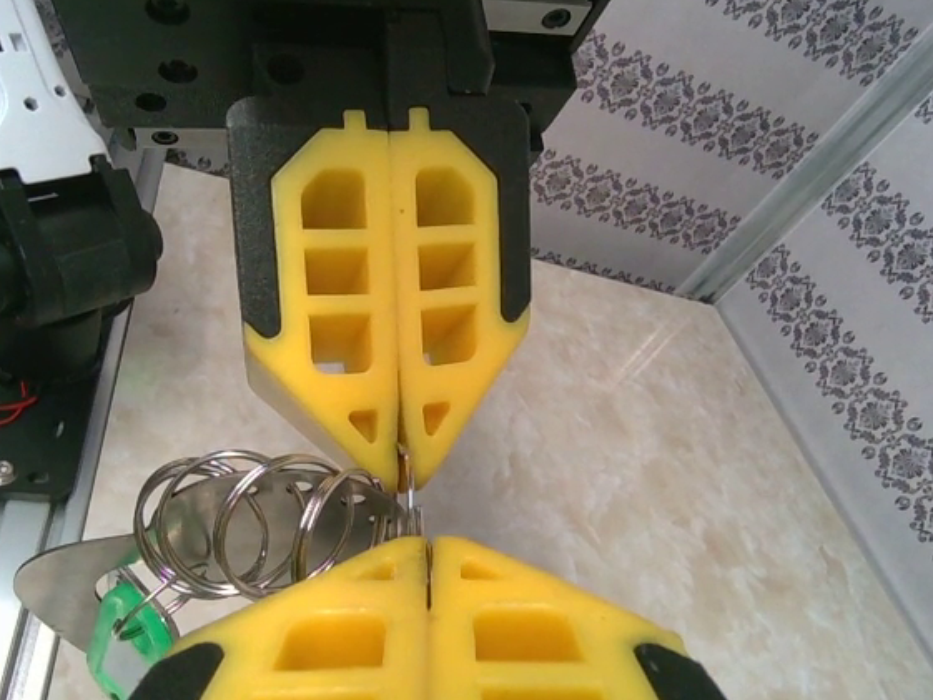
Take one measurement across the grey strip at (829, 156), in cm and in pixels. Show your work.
True size ≈ 5.1 cm
Edge pixels: (817, 145), (847, 174)
Size in pixels = √((847 − 817)² + (174 − 145)²) = 42 px
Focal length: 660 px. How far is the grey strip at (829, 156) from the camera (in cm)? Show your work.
Depth = focal length × true size / size in pixels = 660 × 5.1 / 42 = 80.1 cm
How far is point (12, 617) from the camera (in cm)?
32.4
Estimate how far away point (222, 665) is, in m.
0.061
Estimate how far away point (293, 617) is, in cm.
7.0
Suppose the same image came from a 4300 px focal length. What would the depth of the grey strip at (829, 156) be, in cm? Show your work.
Depth = focal length × true size / size in pixels = 4300 × 5.1 / 42 = 522.1 cm
